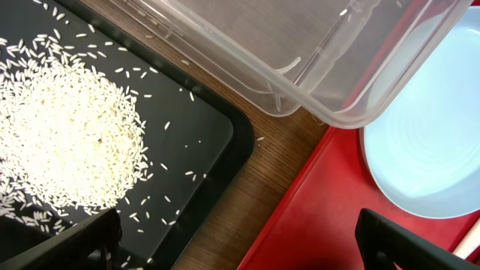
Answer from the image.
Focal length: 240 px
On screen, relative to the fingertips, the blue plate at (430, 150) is higher.
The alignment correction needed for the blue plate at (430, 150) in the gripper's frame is 7.2 inches to the right and 1.7 inches down.
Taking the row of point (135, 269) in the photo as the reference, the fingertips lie above it.
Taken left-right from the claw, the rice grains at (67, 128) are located 5.2 inches to the left.
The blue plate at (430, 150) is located 9.1 inches from the end effector's fingertips.
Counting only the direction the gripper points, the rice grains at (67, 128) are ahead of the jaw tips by 3.8 inches.
